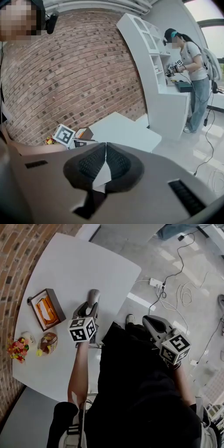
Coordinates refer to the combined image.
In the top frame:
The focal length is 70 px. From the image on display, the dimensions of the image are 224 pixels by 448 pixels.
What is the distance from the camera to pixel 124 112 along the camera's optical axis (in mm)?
974

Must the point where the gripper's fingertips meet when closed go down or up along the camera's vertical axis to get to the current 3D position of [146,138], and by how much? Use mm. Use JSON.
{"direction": "down", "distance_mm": 107}

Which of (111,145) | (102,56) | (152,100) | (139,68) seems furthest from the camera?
(152,100)

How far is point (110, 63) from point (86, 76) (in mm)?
354

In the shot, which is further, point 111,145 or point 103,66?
point 103,66

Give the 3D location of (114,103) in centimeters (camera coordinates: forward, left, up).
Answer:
(87.1, -3.8, 11.3)

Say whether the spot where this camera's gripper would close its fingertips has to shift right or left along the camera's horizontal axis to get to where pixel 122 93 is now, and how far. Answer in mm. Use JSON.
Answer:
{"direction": "right", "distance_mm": 164}

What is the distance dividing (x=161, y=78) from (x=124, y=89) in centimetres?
62.5

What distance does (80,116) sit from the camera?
718mm

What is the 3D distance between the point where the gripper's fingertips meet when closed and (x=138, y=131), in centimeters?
39.3

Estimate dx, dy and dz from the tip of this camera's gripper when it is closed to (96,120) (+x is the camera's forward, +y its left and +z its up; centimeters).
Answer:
(71.0, 17.6, -5.8)

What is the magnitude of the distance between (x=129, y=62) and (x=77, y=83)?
2.558ft

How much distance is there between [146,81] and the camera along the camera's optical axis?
0.841 metres

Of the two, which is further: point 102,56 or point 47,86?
point 102,56

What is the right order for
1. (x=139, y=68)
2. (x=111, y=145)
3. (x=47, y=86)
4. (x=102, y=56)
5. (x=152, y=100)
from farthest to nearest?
(x=152, y=100)
(x=139, y=68)
(x=102, y=56)
(x=47, y=86)
(x=111, y=145)

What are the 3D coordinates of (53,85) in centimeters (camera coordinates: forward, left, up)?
(51.4, 60.6, 27.6)

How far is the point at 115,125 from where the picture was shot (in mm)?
595

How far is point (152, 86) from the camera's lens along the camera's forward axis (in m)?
0.802

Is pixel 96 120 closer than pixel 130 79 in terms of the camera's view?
Yes

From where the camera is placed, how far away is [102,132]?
0.582 metres

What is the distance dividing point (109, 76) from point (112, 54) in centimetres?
32.2

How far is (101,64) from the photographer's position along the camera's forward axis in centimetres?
67.6

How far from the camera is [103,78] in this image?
2.401 ft

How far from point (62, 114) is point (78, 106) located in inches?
8.14

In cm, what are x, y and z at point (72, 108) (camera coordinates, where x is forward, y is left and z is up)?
(66.1, 43.3, 3.5)

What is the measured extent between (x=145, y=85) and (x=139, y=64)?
31.0 centimetres

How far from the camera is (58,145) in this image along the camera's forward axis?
0.613 feet
